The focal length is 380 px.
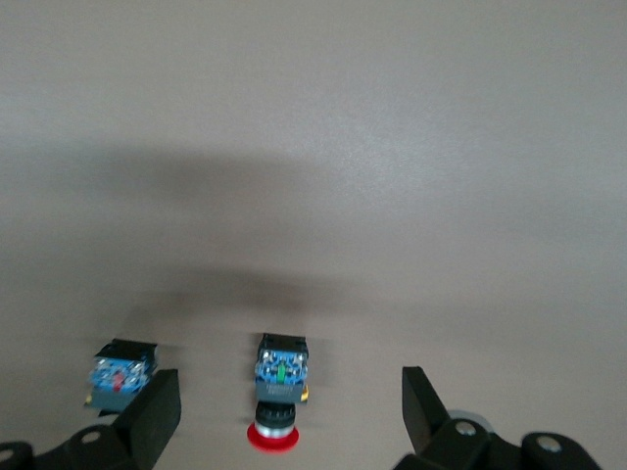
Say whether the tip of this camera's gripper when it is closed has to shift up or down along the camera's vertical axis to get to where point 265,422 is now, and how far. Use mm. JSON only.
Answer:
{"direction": "down", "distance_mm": 73}

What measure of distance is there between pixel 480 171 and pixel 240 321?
0.682 ft

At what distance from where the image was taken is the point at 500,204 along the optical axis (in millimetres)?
279

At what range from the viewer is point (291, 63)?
0.25 m

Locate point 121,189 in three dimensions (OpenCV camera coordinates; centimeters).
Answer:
(-13.4, -3.3, 26.0)

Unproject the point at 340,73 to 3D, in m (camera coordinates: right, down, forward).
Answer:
(0.017, -0.110, 0.254)

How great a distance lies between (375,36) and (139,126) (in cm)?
16.9

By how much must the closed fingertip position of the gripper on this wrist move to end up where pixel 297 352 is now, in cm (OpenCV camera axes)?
(-0.2, 2.2, 10.3)

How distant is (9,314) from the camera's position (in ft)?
0.89

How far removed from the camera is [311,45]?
0.25 m

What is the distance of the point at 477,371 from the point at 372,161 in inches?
7.46

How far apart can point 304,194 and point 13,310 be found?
0.742 feet

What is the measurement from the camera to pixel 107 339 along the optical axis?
0.28 meters

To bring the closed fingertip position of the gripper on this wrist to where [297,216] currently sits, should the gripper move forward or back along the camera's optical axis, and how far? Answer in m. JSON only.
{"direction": "forward", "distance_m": 0.108}

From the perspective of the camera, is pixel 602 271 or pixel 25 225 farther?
pixel 602 271

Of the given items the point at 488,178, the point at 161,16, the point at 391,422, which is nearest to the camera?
the point at 161,16

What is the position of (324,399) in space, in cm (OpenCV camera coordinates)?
(0.7, 13.0, 30.1)

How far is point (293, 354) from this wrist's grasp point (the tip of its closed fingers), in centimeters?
10.5

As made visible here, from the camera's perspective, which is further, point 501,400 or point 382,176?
point 501,400

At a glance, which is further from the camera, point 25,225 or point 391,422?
point 391,422

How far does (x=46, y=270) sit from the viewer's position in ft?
0.88

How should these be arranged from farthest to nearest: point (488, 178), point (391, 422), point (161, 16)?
point (391, 422) > point (488, 178) > point (161, 16)

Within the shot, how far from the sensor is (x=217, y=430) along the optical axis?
0.985 feet

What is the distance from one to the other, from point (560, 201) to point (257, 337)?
25.0 centimetres

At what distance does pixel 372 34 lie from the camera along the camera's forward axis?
251mm

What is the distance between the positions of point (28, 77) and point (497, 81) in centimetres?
31.3

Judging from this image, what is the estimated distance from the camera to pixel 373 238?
278 mm
